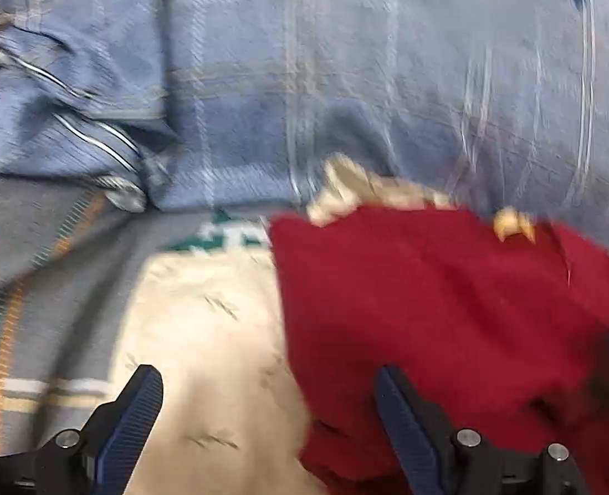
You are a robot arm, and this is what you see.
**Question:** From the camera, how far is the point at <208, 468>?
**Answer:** 11.5cm

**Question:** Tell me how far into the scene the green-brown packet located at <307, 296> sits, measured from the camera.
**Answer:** I can't tell, because I don't see any green-brown packet.

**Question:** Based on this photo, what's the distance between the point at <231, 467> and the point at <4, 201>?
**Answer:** 19.0cm

